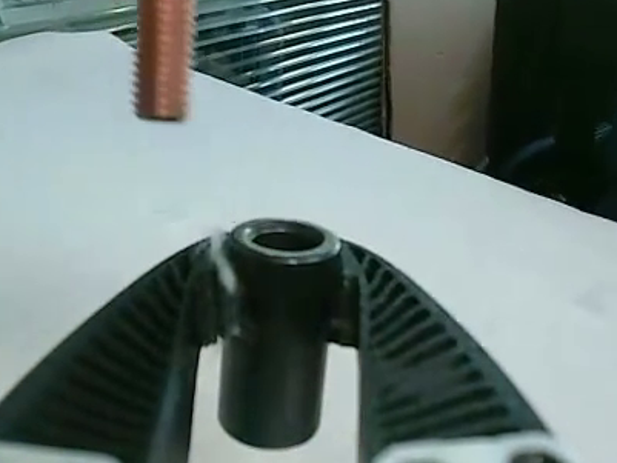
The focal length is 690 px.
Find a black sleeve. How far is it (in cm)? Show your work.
Position in the image: (280, 326)
Edges: (280, 219), (280, 448)
Span in pixels = 448 - 219 = 229 px
Actual span ≈ 4.2 cm
Distance = focal length * actual span / span in pixels = 690 * 4.2 / 229 = 12.7 cm
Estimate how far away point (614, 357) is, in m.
0.342
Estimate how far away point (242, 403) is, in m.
0.125
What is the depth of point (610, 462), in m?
0.284
